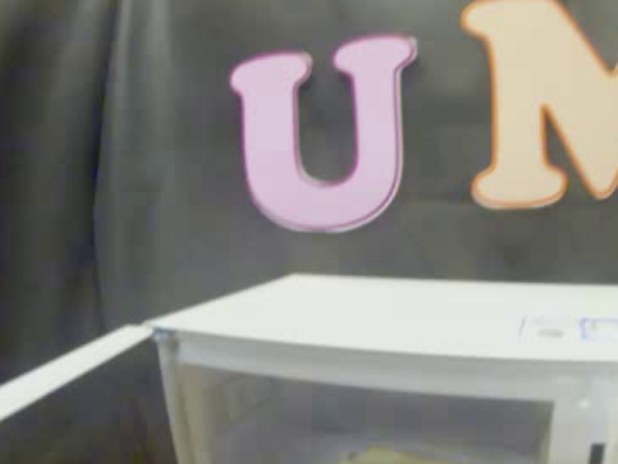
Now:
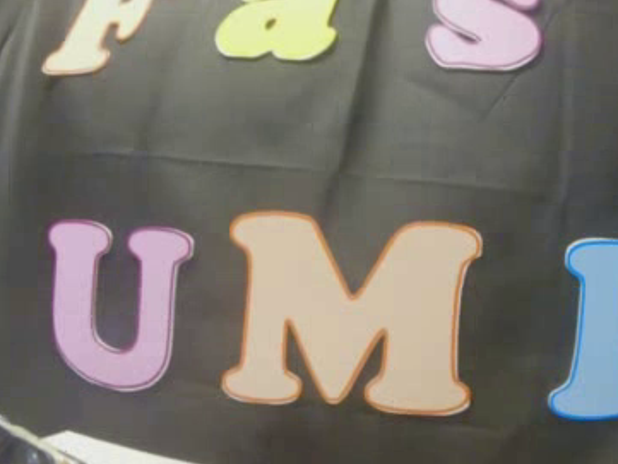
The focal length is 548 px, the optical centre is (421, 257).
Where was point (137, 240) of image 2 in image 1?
[345, 55]
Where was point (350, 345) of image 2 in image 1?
[615, 127]
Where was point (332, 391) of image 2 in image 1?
[601, 182]
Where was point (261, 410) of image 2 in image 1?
[517, 217]
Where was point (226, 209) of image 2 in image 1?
[448, 6]
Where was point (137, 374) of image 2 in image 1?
[361, 203]
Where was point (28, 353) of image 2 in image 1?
[218, 214]
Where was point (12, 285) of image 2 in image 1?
[188, 146]
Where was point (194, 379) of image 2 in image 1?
[431, 196]
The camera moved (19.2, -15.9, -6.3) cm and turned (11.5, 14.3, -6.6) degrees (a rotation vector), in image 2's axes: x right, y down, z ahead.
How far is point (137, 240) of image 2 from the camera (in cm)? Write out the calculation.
In image 1: (345, 55)
Lens distortion: too large to triangulate
Estimated depth ~ 78.7 cm
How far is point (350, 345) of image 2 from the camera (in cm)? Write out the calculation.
In image 1: (615, 127)
Lens distortion: too large to triangulate
Estimated depth ~ 77.3 cm
